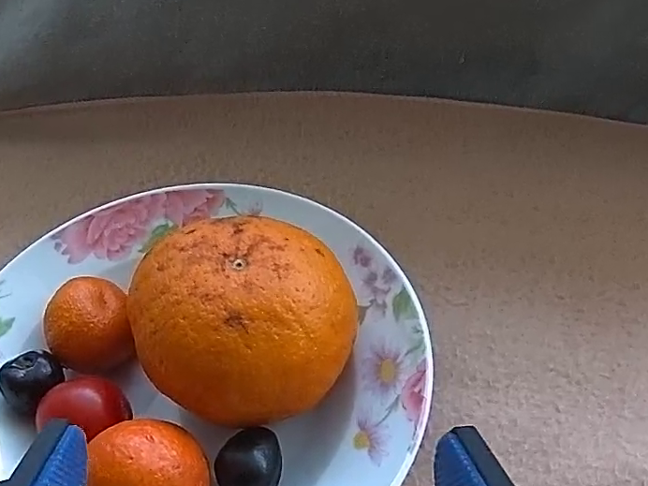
Width-wise, the large orange @ (239, 309) comes in at 6.9 cm.
Along the camera's viewing axis, the floral plate @ (347, 452) is 16.7 cm out.
The photo places the cherry tomato @ (88, 402) at a depth of 18.1 cm.
